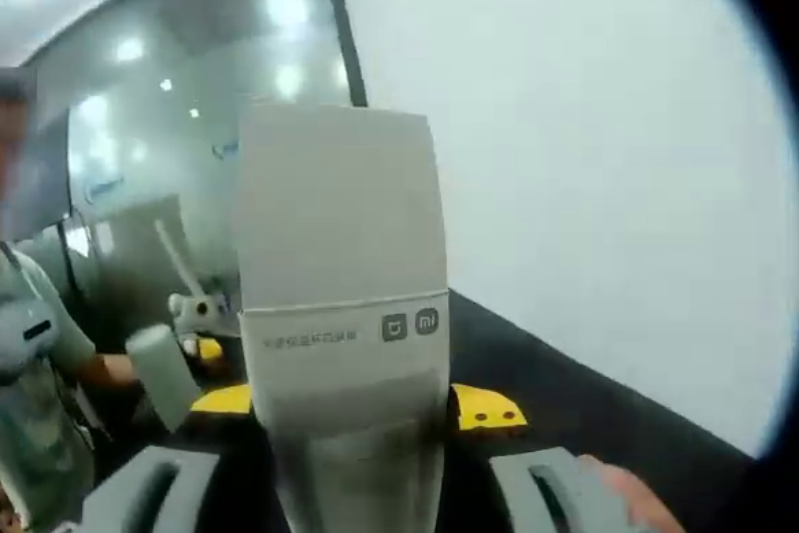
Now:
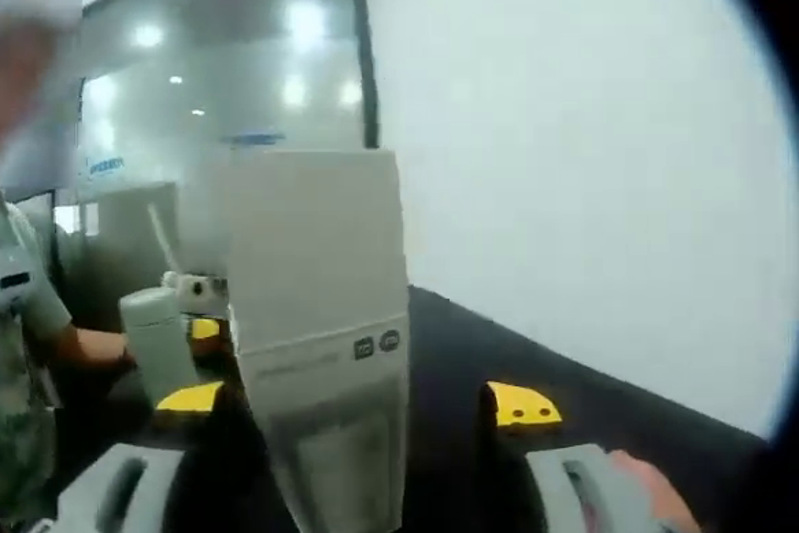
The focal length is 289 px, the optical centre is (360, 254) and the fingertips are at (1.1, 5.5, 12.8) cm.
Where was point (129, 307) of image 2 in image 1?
[135, 351]
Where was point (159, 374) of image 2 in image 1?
[172, 404]
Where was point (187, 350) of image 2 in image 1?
[192, 379]
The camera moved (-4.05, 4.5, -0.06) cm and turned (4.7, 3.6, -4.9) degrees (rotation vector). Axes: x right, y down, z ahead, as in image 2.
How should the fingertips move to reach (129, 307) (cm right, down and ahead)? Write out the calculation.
In image 1: (135, 351)
Lens distortion: too large to triangulate
Estimated depth ≈ 18.3 cm
Right of the camera ≈ -19.5 cm
Down from the camera ≈ 4.5 cm
Offset = (right, down, depth) − fingertips = (-19.5, 4.5, 18.3) − (1.1, 5.5, 12.8) = (-20.6, -1.0, 5.5) cm
Between the fingers? no
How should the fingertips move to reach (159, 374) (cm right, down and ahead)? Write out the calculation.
In image 1: (172, 404)
Lens distortion: too large to triangulate
Estimated depth ≈ 19.4 cm
Right of the camera ≈ -17.8 cm
Down from the camera ≈ 10.7 cm
Offset = (right, down, depth) − fingertips = (-17.8, 10.7, 19.4) − (1.1, 5.5, 12.8) = (-18.9, 5.2, 6.6) cm
Between the fingers? no
